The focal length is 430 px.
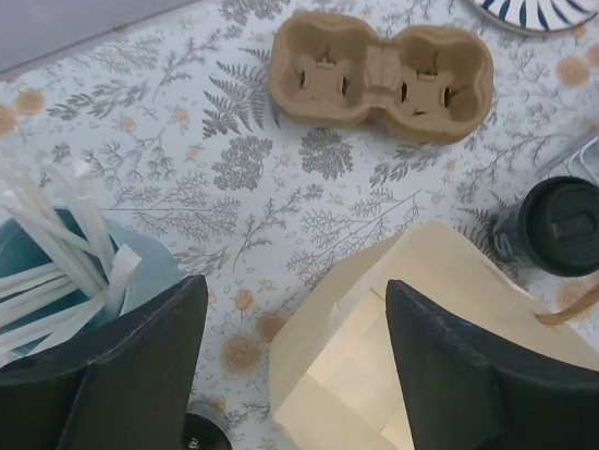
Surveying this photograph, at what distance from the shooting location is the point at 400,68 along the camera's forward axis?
41.4 cm

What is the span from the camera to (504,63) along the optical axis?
1.633 ft

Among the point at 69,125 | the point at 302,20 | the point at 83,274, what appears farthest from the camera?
the point at 69,125

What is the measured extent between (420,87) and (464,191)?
12.2 centimetres

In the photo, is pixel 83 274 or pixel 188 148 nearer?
pixel 83 274

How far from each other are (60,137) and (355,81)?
315 mm

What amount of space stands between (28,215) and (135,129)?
0.215m

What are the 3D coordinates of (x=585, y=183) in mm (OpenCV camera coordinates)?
(252, -36, 374)

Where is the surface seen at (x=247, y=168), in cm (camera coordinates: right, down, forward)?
(-5.5, -6.0, 46.0)

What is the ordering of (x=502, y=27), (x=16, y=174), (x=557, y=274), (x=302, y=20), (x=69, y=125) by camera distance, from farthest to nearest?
(x=502, y=27)
(x=69, y=125)
(x=302, y=20)
(x=557, y=274)
(x=16, y=174)

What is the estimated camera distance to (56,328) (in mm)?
298

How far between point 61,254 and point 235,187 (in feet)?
0.633

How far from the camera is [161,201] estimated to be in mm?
449

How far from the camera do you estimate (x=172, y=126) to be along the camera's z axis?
461 millimetres

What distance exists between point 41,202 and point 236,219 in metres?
0.205

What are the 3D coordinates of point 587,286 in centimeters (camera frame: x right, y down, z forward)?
(31.8, 6.7, 46.6)

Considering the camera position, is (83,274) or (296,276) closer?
(83,274)

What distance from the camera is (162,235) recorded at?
17.44 inches

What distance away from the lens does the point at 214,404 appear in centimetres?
42.2

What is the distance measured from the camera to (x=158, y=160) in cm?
45.5

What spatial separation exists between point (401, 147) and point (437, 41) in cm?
11.1

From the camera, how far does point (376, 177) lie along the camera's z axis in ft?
1.534

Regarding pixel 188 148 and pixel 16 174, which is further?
pixel 188 148
